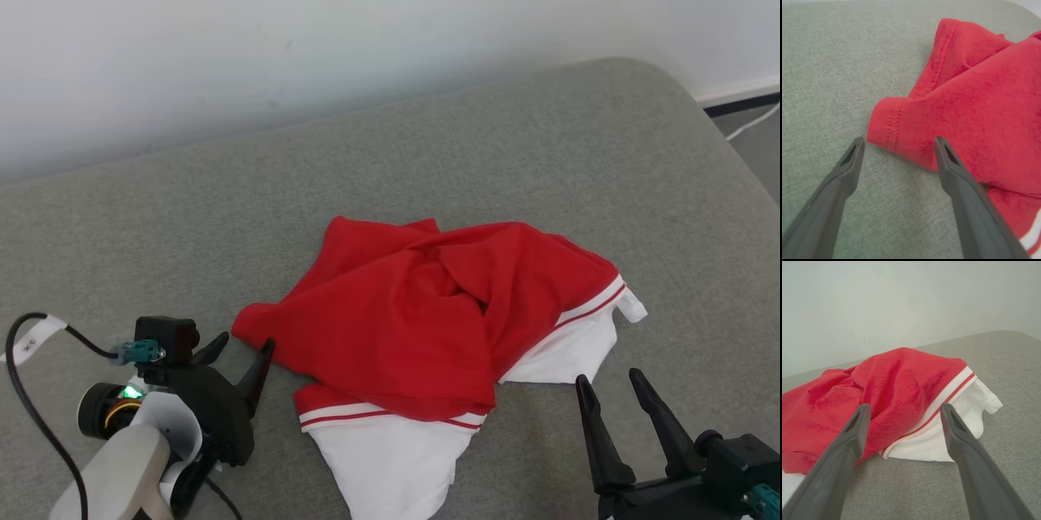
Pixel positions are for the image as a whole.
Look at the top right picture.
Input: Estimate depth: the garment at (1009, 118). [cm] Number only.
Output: 12.0
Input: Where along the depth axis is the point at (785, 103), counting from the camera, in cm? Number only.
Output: 11.5
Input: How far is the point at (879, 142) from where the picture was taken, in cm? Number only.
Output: 10.9
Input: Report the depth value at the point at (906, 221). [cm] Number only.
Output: 10.5
